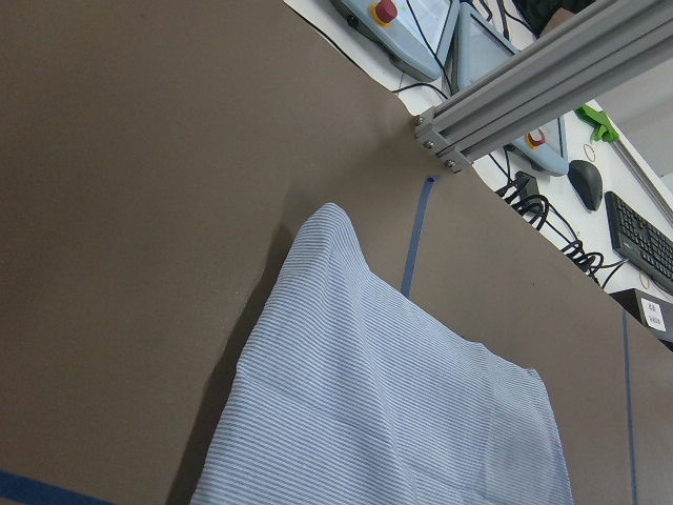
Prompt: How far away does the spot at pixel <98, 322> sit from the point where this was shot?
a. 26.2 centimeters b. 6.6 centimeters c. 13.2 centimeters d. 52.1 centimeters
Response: a.

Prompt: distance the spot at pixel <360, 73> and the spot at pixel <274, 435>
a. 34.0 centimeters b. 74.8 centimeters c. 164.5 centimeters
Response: a.

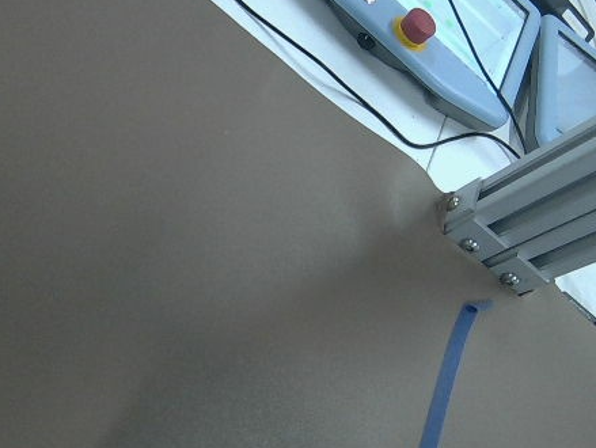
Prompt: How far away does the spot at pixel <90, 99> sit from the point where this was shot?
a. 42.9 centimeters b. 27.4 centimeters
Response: b.

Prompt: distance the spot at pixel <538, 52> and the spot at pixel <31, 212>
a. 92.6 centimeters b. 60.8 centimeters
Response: b.

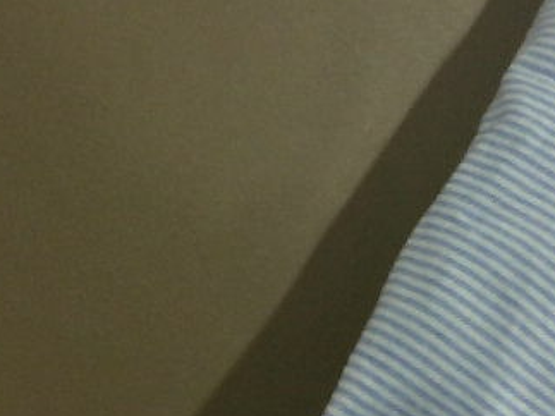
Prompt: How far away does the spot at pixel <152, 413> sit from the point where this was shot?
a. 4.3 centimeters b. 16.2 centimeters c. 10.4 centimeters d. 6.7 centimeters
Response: b.

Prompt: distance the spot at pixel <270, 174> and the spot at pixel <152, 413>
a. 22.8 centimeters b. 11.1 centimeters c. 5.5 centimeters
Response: c.

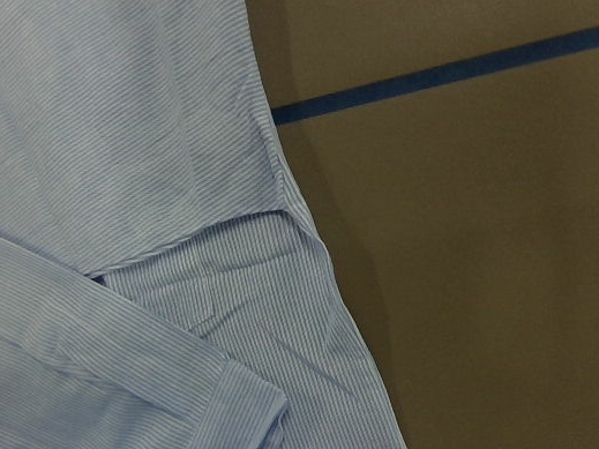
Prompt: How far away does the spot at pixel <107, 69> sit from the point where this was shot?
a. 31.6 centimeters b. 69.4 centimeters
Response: a.

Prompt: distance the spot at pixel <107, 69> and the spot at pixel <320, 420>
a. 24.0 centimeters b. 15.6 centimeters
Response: a.

